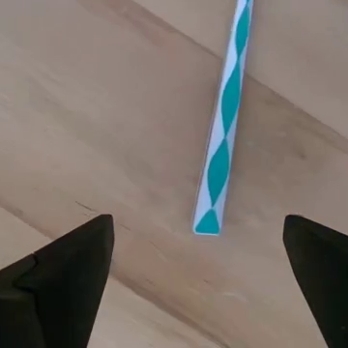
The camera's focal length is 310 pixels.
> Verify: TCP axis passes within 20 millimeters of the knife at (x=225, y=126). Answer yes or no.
No
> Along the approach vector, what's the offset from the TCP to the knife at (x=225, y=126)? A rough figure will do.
Roughly 51 millimeters
